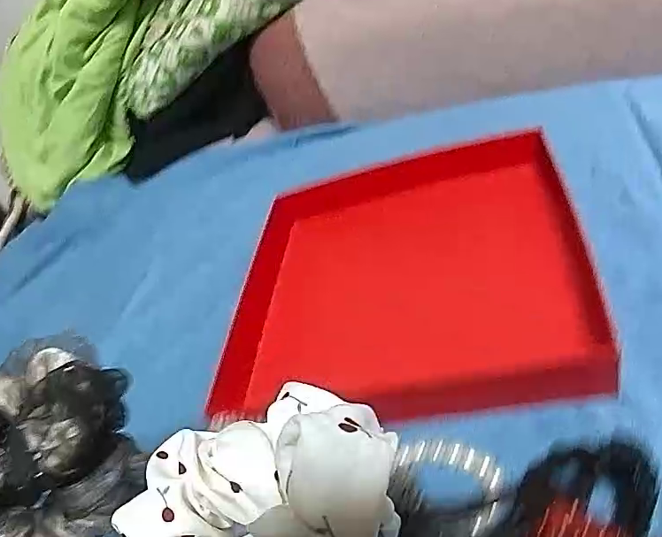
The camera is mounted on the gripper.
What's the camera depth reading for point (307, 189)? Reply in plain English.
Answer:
475mm, roughly.
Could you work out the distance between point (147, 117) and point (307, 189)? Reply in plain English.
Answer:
Close to 421mm.
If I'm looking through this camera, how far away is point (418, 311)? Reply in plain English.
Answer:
It's about 346mm away.
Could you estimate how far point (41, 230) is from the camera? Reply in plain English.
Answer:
Roughly 803mm from the viewpoint.
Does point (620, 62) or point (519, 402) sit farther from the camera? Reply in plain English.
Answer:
Farther: point (620, 62)
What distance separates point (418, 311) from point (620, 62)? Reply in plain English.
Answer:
About 422mm apart.
